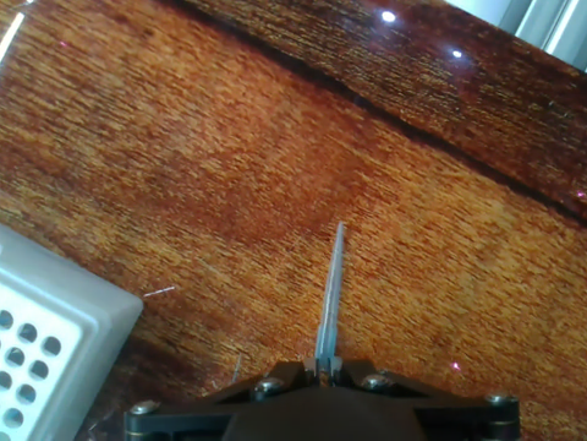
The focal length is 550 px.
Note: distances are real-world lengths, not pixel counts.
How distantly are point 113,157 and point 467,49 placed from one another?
0.18 m

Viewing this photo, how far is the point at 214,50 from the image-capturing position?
0.888 feet

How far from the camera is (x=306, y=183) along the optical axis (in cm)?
26.8

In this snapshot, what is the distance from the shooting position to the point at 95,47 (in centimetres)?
27.5

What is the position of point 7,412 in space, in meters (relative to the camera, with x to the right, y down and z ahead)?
(-0.109, 0.073, 0.222)

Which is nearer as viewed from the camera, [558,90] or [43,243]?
[558,90]

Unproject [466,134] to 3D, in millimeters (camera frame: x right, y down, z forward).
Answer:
(84, -42, 262)

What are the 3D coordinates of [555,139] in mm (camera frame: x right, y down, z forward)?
(126, -39, 258)

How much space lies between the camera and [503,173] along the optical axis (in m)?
0.26

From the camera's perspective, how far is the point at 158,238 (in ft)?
0.90

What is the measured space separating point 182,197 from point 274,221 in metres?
0.05

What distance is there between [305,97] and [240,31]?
45mm

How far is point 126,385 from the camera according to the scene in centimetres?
27.6

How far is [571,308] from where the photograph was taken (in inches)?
10.20

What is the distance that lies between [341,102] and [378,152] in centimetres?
3.0

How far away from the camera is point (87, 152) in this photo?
276 millimetres

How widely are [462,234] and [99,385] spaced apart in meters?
0.19

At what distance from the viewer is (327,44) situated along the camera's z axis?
26.6 cm

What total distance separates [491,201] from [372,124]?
68 mm
